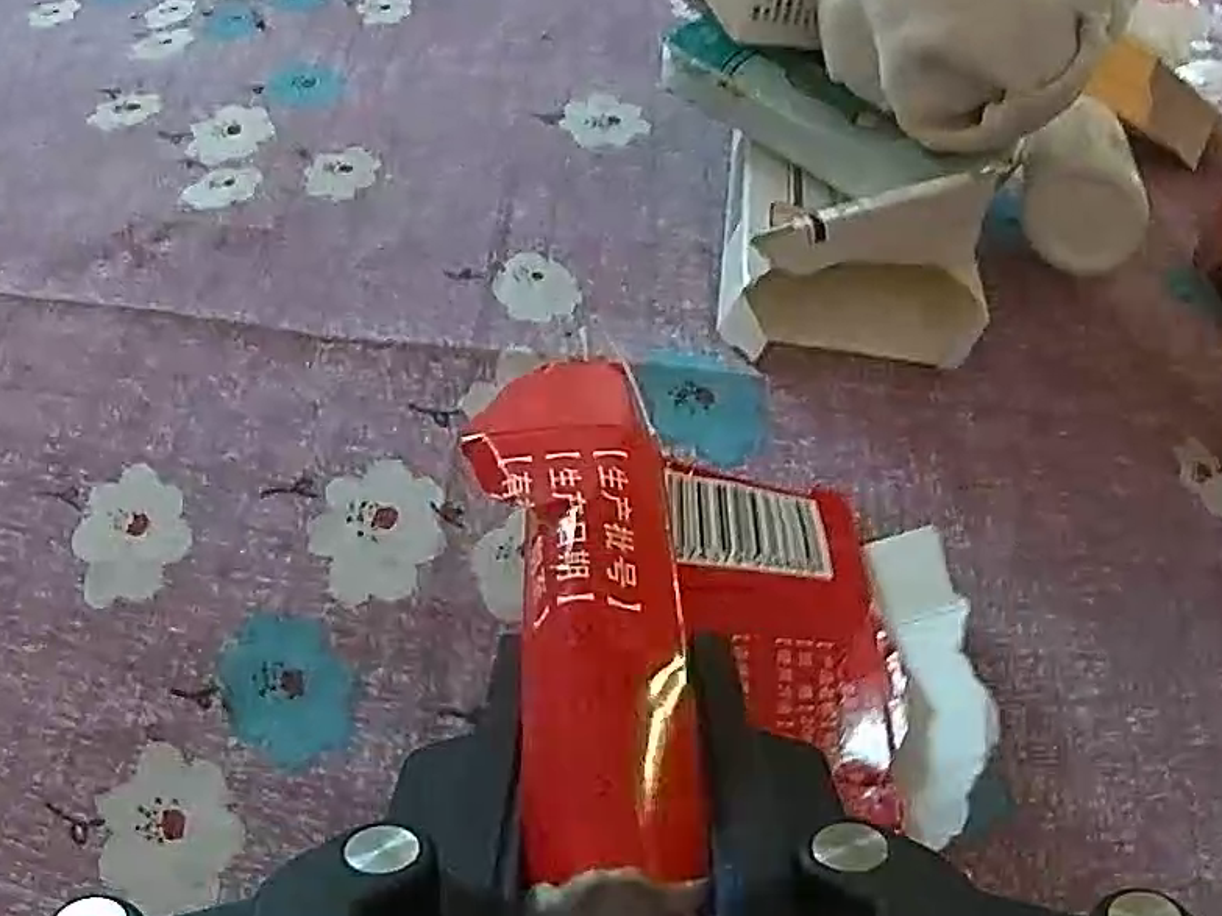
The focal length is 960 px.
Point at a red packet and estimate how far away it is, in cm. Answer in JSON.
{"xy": [607, 731], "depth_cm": 9.0}
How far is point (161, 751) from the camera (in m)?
0.12
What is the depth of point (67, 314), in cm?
17.5
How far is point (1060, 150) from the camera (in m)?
0.20
